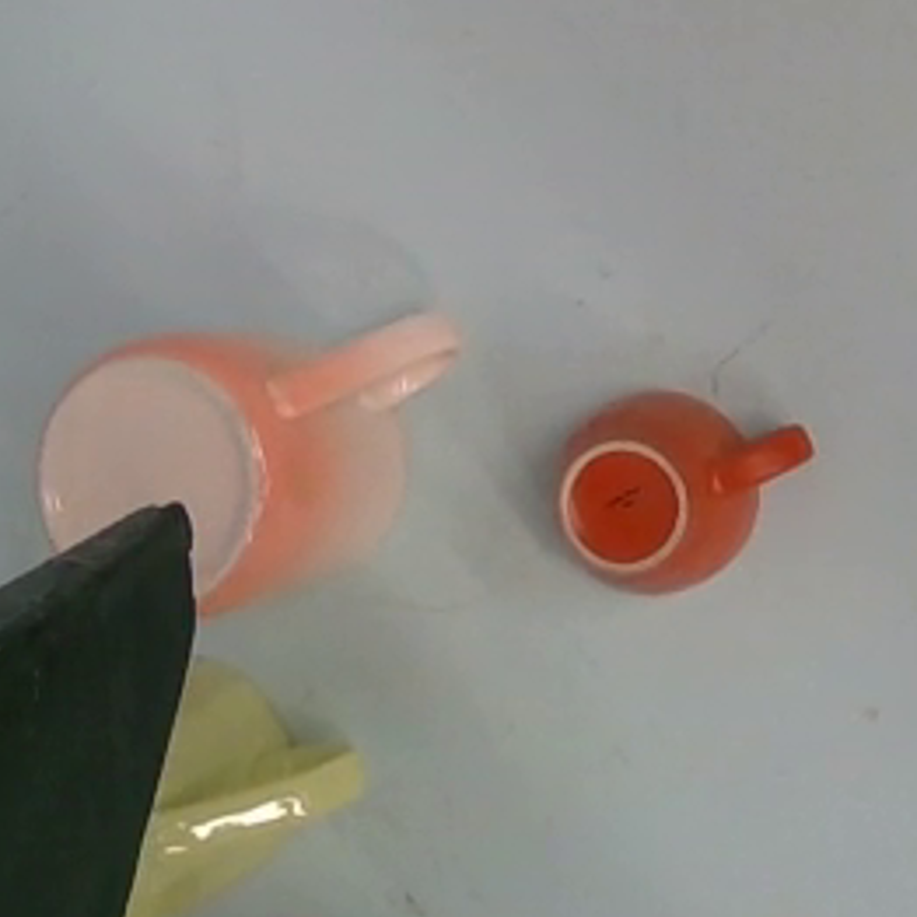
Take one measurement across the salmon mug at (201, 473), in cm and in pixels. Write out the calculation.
Actual size ~ 11.5 cm
Edge pixels: (39, 486), (405, 458)
Size in the image = sqrt((405 - 39)**2 + (486 - 458)**2) = 367 px
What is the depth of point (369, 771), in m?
0.47
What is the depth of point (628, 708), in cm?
44.8
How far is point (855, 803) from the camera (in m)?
0.43
